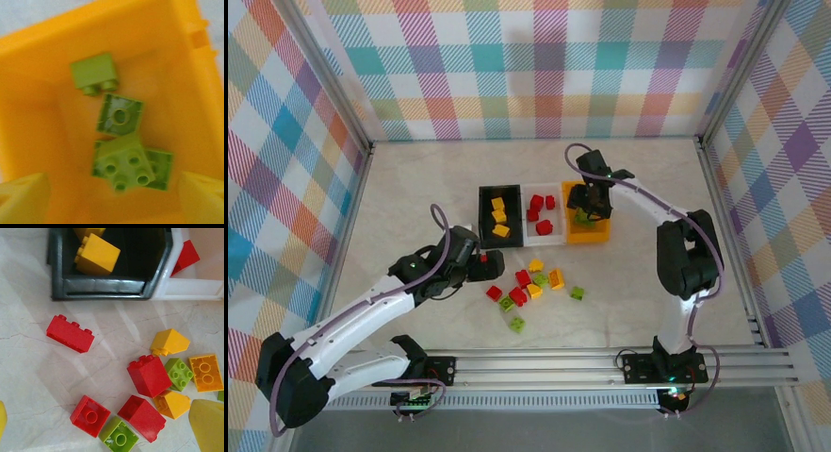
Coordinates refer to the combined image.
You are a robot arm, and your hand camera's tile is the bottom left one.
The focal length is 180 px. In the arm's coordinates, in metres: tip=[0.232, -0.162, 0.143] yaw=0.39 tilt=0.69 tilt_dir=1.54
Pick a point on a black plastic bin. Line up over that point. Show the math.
Black plastic bin: at (103, 286)
Spot straight below the gripper: (61, 388)
Error right in the image ≈ 0.035 m
Error up in the image ≈ 0.110 m
Image right, in the arm's axes = (cos(yaw), sin(yaw)) = (cos(0.39), sin(0.39)) = (0.925, 0.380)
Image up, in the arm's axes = (-sin(yaw), cos(yaw)) = (-0.380, 0.925)
Move = error right × image right + error up × image up = 0.035 × (0.925, 0.380) + 0.110 × (-0.380, 0.925) = (-0.009, 0.115) m
Goal = tip + move = (0.232, -0.162) + (-0.009, 0.115) = (0.223, -0.047) m
Length of the move = √((-0.009)² + 0.115²) = 0.115 m
Lined up before moving (within 0.02 m)? 0.115 ≥ 0.02, so no
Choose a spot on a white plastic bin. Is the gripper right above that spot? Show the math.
White plastic bin: at (192, 288)
Spot straight below the gripper: (61, 388)
Error right in the image ≈ 0.156 m
Error up in the image ≈ 0.124 m
Image right, in the arm's axes = (cos(yaw), sin(yaw)) = (cos(0.39), sin(0.39)) = (0.925, 0.380)
Image up, in the arm's axes = (-sin(yaw), cos(yaw)) = (-0.380, 0.925)
Move = error right × image right + error up × image up = 0.156 × (0.925, 0.380) + 0.124 × (-0.380, 0.925) = (0.097, 0.174) m
Goal = tip + move = (0.232, -0.162) + (0.097, 0.174) = (0.329, 0.012) m
Length of the move = √(0.097² + 0.174²) = 0.199 m
Lined up (within 0.02 m)? 0.199 ≥ 0.02, so no
